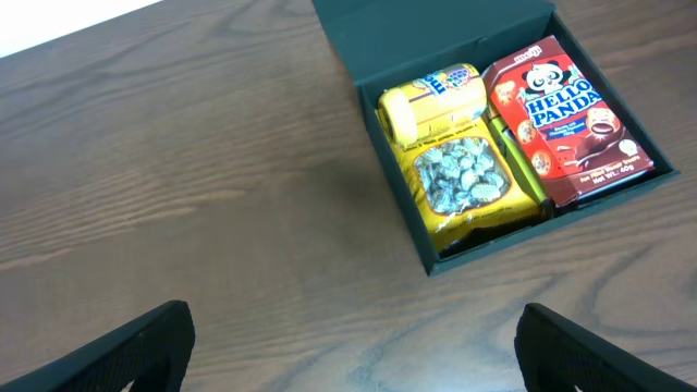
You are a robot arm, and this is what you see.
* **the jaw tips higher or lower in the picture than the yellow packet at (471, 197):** lower
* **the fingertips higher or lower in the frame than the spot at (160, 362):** higher
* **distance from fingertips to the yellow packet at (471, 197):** 0.261 meters
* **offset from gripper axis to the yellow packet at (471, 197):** right: 0.111 meters / down: 0.073 meters
